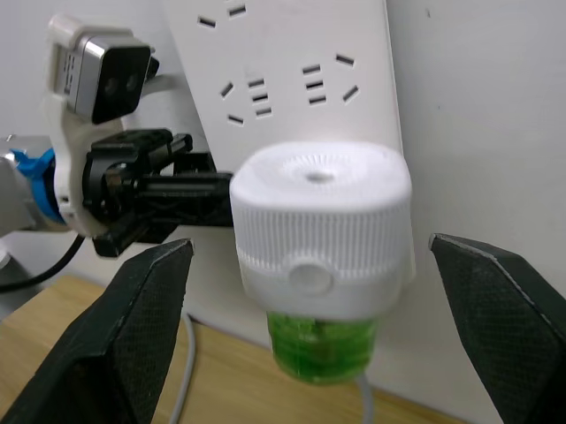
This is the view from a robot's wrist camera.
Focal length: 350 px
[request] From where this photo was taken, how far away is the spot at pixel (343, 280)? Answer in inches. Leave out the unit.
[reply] 4
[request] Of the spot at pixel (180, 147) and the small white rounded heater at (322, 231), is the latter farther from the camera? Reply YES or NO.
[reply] NO
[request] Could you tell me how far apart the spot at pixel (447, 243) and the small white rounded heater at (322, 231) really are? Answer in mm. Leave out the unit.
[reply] 34
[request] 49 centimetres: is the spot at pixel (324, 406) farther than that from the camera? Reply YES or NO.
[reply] NO
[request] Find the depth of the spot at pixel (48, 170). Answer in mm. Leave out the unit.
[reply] 188
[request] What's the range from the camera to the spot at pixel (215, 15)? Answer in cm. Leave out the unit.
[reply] 14
